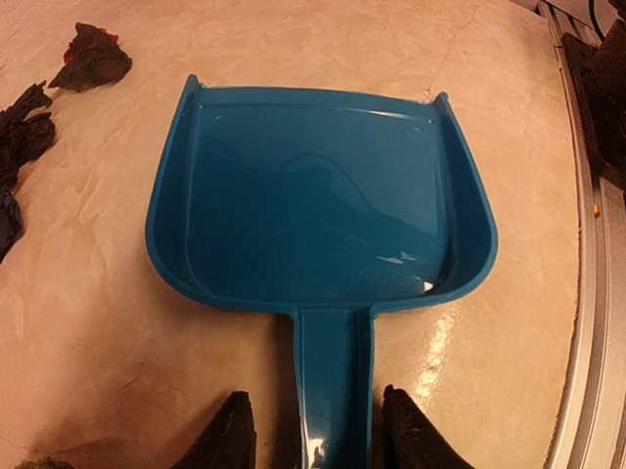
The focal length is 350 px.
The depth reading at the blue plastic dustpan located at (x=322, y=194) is 13.0 centimetres.
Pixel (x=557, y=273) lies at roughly 12.4 centimetres from the camera.
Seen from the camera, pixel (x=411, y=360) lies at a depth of 10.7 centimetres.
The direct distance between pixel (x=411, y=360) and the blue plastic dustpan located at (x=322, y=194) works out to 6.8 centimetres.
